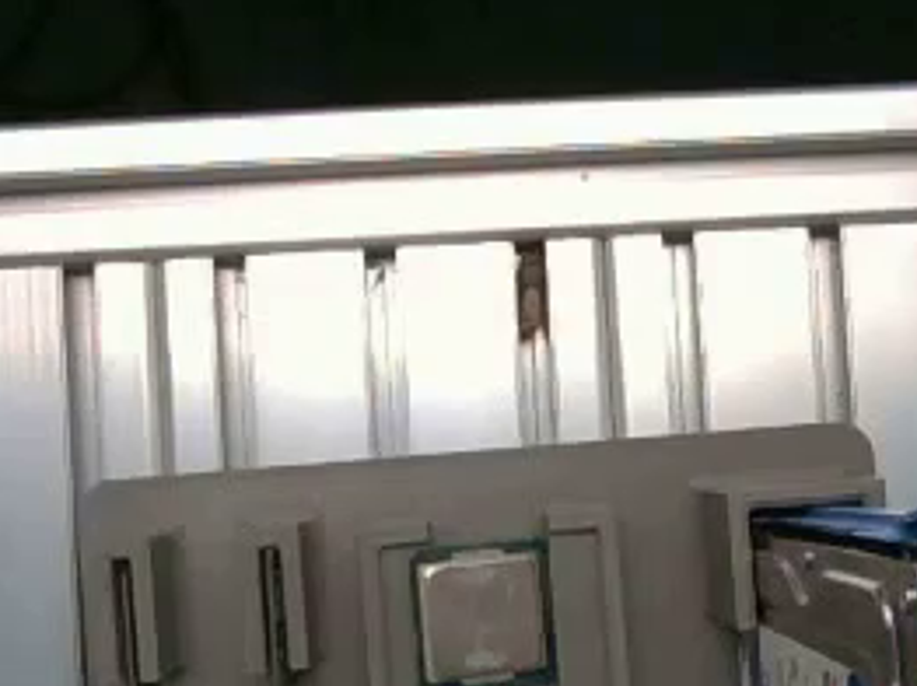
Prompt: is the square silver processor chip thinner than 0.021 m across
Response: no

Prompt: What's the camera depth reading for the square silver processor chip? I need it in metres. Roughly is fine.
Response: 0.35 m

